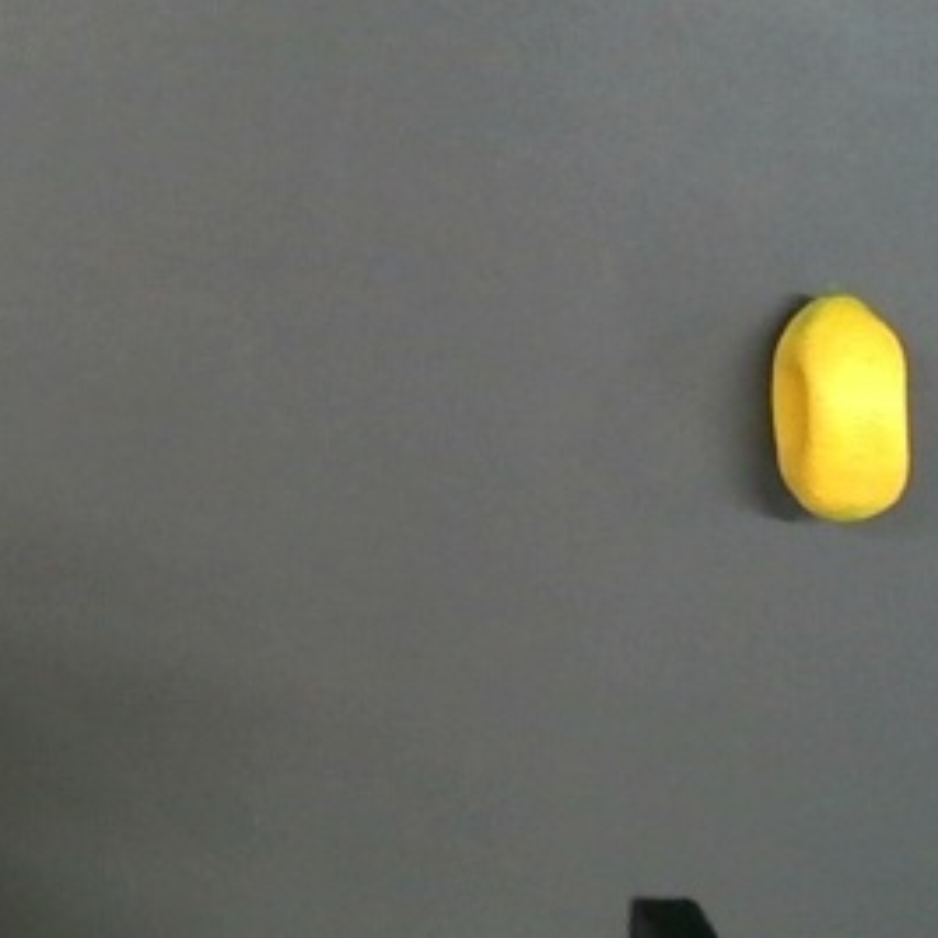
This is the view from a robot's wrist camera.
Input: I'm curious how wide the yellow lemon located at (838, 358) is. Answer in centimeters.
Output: Around 4.4cm
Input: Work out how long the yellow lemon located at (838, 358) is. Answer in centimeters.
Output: Around 8.2cm
